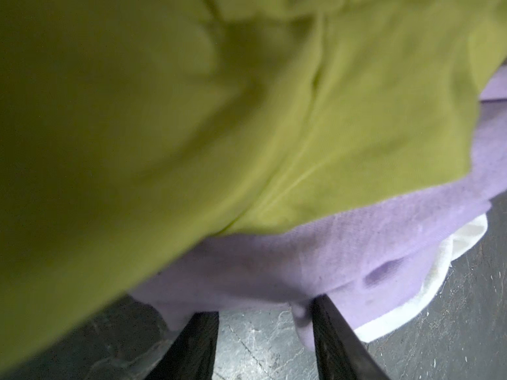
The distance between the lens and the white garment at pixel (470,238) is 156 mm.
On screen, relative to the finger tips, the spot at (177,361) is lower.
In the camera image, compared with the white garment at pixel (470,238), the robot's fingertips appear lower.
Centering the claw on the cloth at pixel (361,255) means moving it 32 mm to the right and 37 mm up.
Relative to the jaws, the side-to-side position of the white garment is 146 mm to the right.
